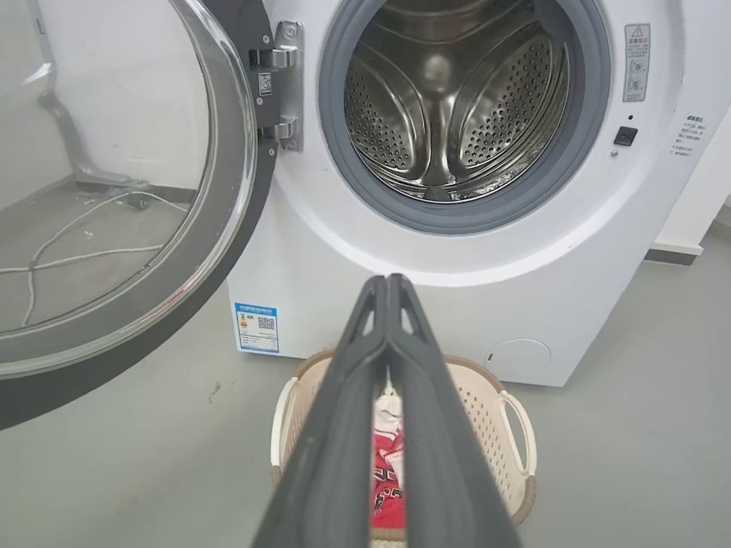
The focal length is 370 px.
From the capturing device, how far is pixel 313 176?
509 millimetres

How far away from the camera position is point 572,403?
2.276ft

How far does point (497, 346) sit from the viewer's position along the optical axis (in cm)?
63.5

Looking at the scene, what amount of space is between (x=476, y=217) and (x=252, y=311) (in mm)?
394

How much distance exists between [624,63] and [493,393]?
451 mm

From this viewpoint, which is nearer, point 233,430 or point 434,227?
point 434,227

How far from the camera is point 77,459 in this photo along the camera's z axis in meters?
0.569

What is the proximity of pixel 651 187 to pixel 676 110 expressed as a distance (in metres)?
0.095

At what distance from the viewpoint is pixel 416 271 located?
1.887 ft

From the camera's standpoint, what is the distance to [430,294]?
22.76 inches

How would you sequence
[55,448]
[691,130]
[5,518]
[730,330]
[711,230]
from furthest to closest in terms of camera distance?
[711,230] > [730,330] > [55,448] > [5,518] > [691,130]

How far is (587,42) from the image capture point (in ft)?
1.244

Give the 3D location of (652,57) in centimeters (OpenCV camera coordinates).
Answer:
(32.0, -24.3, 37.7)

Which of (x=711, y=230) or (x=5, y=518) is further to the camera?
(x=711, y=230)

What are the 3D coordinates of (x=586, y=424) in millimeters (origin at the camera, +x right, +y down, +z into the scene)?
(406, 279, 659)

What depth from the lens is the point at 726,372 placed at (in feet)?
2.541

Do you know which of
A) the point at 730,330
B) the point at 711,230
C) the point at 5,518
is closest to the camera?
the point at 5,518

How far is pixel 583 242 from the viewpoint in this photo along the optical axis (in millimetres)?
499

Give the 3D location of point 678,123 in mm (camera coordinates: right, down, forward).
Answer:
(365, -176, 395)

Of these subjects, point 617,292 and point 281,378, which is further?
point 281,378

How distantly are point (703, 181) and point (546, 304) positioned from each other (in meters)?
0.899

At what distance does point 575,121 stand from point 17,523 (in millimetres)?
875

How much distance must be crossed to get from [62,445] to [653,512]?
908 millimetres
